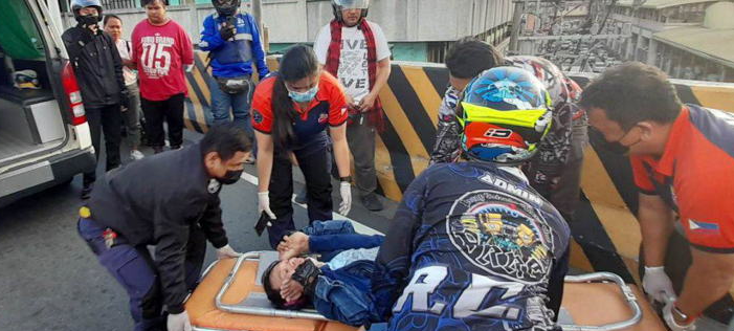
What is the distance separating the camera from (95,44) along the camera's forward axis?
4609mm

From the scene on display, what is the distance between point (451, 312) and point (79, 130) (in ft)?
13.4

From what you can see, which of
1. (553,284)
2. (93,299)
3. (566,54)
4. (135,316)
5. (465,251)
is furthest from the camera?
(566,54)

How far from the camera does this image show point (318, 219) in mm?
3821

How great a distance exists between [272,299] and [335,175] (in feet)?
8.04

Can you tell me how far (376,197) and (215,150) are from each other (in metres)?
2.65

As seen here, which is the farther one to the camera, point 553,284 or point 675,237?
point 675,237

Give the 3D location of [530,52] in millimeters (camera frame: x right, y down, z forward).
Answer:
(6274, -4453, 19771)

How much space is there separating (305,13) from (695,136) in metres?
12.1

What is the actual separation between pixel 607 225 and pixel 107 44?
4.85 meters

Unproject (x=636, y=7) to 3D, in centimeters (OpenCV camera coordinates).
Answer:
(1334, -800, 2608)

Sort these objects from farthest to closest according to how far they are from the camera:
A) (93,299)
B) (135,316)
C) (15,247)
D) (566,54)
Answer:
(566,54), (15,247), (93,299), (135,316)

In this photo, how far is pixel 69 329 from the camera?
2.92 meters

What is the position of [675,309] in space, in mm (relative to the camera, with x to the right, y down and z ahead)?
(1410, 665, 2470)

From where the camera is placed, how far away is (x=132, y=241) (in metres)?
2.48

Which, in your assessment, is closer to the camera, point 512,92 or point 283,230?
point 512,92

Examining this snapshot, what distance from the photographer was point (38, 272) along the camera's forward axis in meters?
3.50

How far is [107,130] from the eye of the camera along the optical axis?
4960mm

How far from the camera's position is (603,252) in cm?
367

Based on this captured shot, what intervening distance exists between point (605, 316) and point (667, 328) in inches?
15.4

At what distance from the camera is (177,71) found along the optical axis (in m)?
5.14

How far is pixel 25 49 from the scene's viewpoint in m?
4.96

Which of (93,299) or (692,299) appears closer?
(692,299)
